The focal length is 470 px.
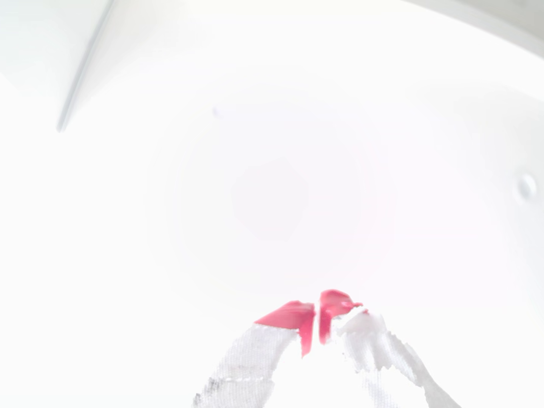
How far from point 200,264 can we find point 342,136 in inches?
4.96

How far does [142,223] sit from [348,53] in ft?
0.615

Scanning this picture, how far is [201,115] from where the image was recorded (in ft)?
1.010

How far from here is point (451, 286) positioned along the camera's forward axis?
0.296 m

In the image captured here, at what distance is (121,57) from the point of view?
31.4 cm

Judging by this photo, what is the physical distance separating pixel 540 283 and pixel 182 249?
264mm

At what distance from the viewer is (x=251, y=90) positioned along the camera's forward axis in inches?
12.22

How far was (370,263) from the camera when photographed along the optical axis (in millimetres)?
298

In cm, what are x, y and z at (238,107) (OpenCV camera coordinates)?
(-2.3, -6.5, 30.9)

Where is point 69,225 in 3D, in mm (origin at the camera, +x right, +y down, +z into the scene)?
(-142, 15, 300)

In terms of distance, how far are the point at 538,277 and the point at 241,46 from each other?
28.0cm

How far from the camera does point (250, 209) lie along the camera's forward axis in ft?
0.988

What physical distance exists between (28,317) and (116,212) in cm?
11.2

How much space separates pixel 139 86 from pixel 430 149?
0.209 m

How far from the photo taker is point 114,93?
1.018 ft

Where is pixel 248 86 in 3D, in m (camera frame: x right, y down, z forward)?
(-0.016, -0.080, 0.311)

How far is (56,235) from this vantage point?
30.0 cm

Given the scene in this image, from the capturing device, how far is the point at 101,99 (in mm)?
310
